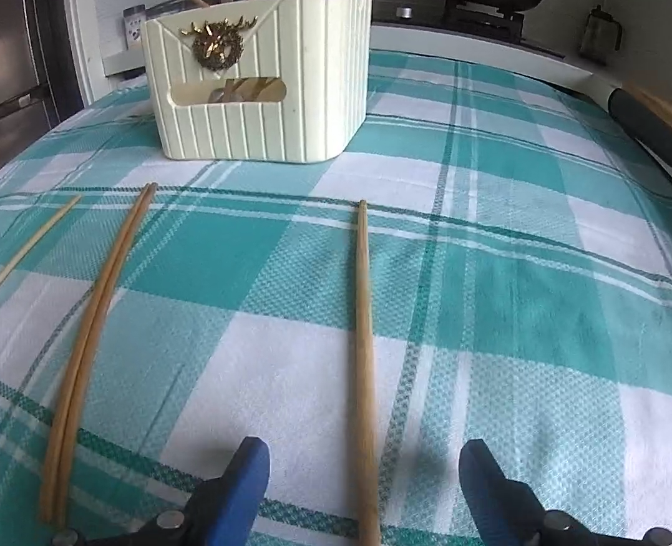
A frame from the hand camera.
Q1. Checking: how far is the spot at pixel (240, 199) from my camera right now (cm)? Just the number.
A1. 24.2

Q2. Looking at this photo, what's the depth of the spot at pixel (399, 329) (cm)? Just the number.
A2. 16.1

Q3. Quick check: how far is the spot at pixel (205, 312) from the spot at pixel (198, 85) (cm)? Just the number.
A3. 18.1

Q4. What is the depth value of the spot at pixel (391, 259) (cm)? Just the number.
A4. 19.5

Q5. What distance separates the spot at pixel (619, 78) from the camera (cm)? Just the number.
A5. 66.5

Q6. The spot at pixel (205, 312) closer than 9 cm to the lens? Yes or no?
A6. No.

